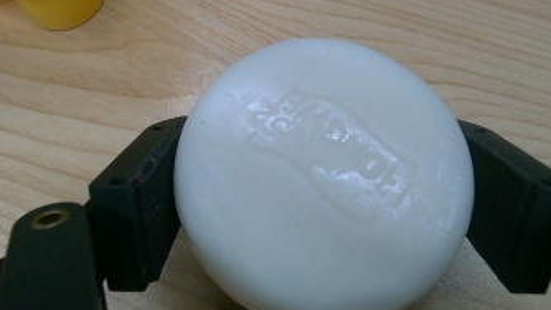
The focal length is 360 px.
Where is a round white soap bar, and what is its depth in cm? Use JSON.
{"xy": [324, 172], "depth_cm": 6.8}
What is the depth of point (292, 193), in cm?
6.7
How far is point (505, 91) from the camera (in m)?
0.124
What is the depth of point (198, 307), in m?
0.094
